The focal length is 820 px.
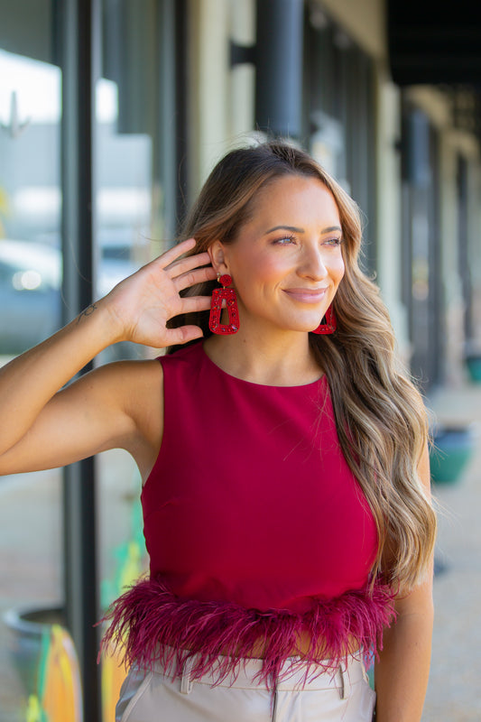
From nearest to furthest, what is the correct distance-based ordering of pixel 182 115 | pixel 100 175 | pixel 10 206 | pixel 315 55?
pixel 10 206, pixel 100 175, pixel 182 115, pixel 315 55

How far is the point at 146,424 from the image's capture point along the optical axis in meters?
1.68

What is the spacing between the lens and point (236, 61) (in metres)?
3.74

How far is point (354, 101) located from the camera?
693 centimetres

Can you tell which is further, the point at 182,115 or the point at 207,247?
the point at 182,115

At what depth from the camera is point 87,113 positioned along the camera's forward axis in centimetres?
277

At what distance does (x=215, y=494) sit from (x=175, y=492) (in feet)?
0.27

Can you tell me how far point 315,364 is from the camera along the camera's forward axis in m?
1.82

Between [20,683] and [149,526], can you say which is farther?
[20,683]

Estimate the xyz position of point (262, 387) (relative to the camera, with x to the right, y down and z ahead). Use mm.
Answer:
(45, 55, 1708)

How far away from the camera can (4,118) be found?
2.39 metres

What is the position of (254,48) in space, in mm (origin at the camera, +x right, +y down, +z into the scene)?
(59, -1282, 3379)

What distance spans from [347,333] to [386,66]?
6190 mm

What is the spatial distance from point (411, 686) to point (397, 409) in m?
0.57

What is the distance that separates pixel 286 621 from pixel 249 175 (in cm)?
89

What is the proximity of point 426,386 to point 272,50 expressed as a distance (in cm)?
811

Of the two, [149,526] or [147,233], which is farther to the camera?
[147,233]

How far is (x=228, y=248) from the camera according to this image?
176 cm

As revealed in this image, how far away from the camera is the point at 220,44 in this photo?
378 cm

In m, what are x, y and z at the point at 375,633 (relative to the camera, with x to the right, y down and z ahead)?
(0.27, 0.54, 1.65)

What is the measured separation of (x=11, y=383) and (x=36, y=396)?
54 mm

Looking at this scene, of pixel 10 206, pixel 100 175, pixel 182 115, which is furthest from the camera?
pixel 182 115

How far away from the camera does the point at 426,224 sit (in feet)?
37.0
